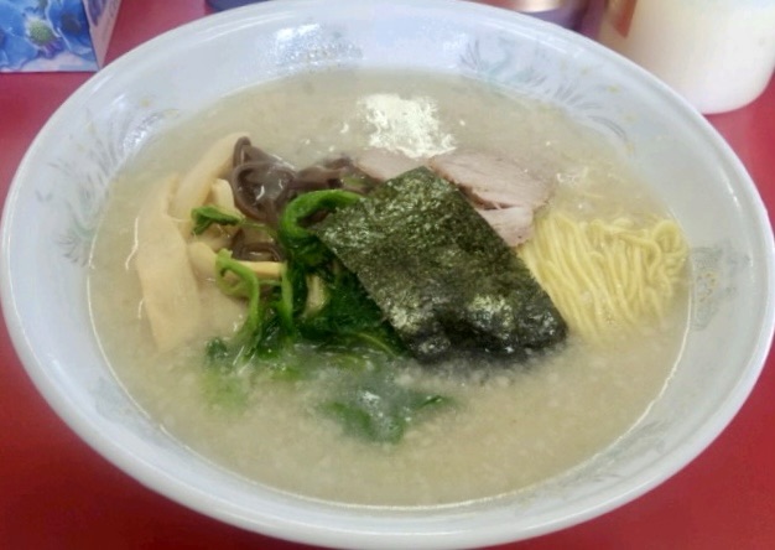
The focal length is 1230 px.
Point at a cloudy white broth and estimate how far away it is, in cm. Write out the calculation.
Pixel: (480, 398)
Endpoints: (89, 279), (679, 338)
Size in pixels = √((679 - 89)² + (338 - 279)²) = 593 px
True size ≈ 15.9 cm
Depth = focal length × true size / size in pixels = 1230 × 15.9 / 593 = 33.0 cm
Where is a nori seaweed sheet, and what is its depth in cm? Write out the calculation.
Pixel: (442, 271)
Endpoints: (348, 207), (546, 346)
Size in pixels = √((546 - 348)² + (346 - 207)²) = 242 px
True size ≈ 6.5 cm
Depth = focal length × true size / size in pixels = 1230 × 6.5 / 242 = 33.0 cm
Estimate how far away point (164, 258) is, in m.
0.341
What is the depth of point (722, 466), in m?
0.334
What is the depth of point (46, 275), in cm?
32.3
